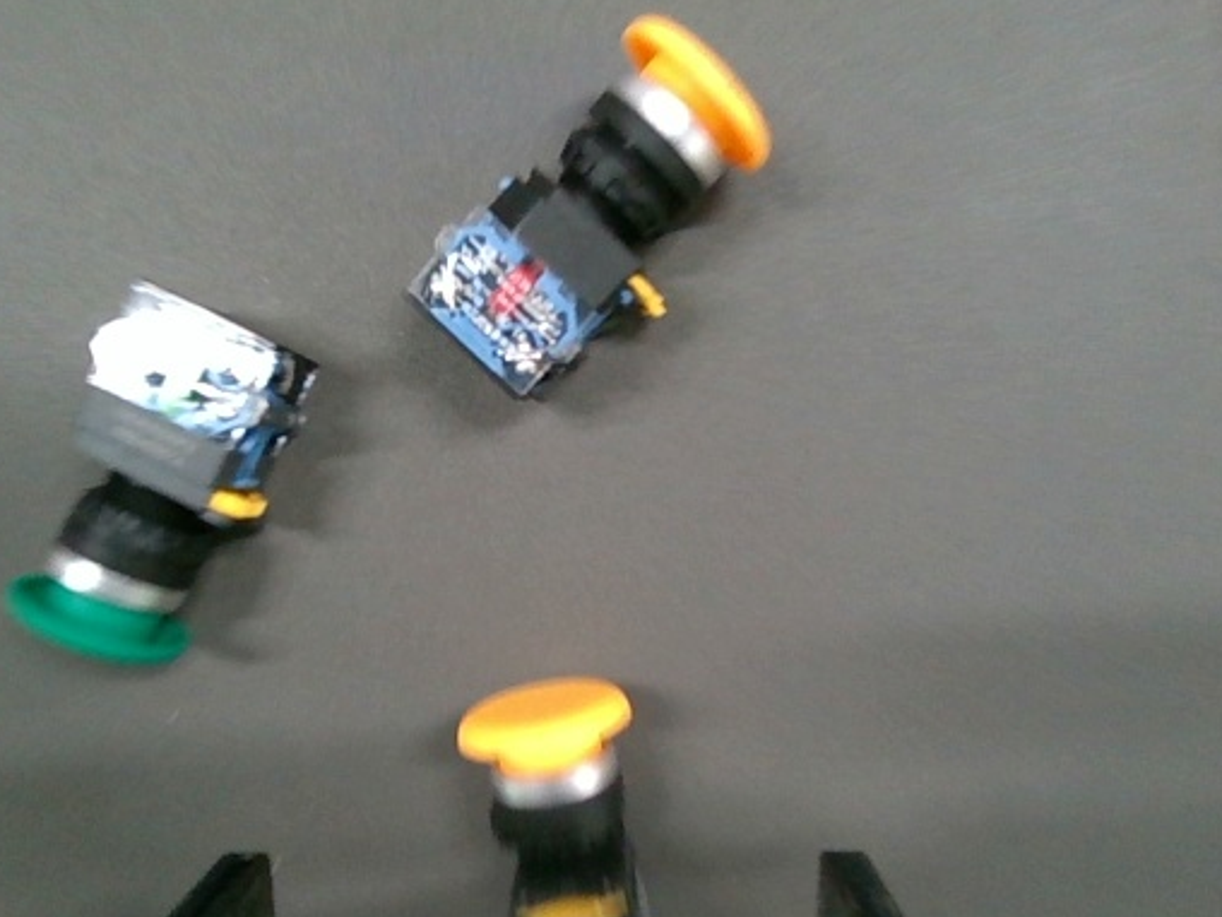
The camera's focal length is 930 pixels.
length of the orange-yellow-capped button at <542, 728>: 3.8 cm.
